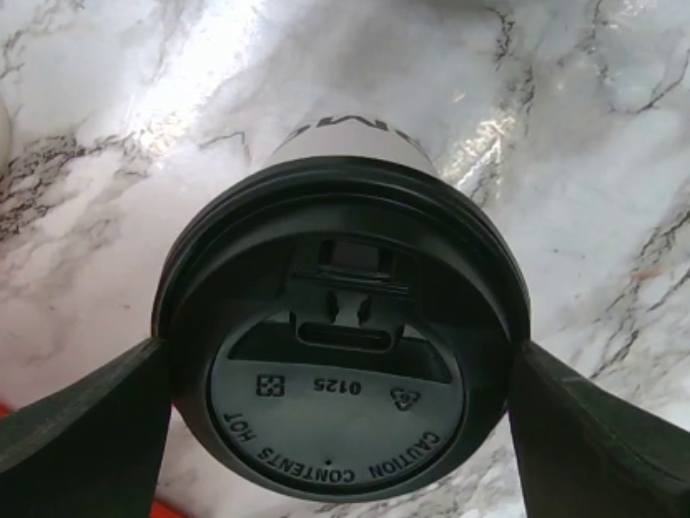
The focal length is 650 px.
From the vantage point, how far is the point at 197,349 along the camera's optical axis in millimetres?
138

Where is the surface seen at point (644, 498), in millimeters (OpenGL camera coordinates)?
(34, -27, -72)

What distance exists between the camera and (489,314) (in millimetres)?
132

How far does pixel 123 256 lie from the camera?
269mm

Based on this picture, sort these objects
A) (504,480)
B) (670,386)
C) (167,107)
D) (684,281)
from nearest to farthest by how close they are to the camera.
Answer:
(167,107)
(684,281)
(670,386)
(504,480)

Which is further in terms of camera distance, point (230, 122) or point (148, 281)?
point (148, 281)

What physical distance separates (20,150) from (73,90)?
0.03m

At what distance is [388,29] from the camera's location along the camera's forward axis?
0.742ft

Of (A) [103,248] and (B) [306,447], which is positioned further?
(A) [103,248]

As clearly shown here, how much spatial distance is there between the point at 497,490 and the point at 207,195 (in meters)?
0.20

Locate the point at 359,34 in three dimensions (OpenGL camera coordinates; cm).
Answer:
(0.5, 7.8, -22.7)

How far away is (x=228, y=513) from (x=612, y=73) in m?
0.27

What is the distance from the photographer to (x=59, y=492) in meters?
0.09

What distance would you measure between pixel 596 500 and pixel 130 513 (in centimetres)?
8.0

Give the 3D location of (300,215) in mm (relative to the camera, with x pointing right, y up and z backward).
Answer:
(-9, 9, -129)

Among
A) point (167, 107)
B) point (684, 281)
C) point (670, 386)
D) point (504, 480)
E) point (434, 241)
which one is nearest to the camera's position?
point (434, 241)

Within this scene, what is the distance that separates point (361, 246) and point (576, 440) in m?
0.06

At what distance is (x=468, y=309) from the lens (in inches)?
5.17

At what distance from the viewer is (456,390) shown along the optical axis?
14.0 centimetres

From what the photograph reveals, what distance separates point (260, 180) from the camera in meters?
0.14

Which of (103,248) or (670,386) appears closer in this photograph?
(103,248)

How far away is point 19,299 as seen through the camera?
0.28m

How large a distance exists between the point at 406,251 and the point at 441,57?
4.97 inches
